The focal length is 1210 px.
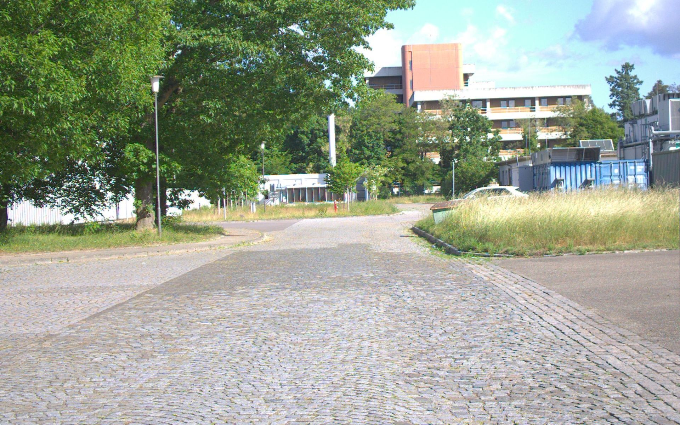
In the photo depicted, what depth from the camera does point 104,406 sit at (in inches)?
350

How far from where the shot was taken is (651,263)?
75.5 feet

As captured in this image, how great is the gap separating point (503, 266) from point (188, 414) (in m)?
17.1

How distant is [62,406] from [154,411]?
32.4 inches

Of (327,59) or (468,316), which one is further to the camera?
(327,59)

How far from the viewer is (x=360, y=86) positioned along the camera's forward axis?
4362cm

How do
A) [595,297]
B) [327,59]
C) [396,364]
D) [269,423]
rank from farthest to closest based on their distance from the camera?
[327,59] → [595,297] → [396,364] → [269,423]

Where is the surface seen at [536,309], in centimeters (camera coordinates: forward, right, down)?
(1575, 258, 130)

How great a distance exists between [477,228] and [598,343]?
21654 millimetres

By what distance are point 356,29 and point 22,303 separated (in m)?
26.0

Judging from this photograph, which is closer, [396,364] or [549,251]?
[396,364]

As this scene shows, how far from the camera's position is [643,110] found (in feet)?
228

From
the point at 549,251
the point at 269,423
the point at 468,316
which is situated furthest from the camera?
the point at 549,251

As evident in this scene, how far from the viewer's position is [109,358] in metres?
11.5

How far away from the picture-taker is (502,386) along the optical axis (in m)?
9.55

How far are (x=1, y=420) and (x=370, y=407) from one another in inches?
101

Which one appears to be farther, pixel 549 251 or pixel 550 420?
pixel 549 251

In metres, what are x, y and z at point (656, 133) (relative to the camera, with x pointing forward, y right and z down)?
(66.91, 17.59, -4.08)

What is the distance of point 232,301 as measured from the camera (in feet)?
56.9

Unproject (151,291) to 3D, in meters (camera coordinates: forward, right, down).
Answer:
(19.86, -3.06, 1.35)

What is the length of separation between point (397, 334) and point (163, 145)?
108 ft

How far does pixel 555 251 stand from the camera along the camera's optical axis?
2727 cm

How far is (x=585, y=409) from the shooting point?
863cm
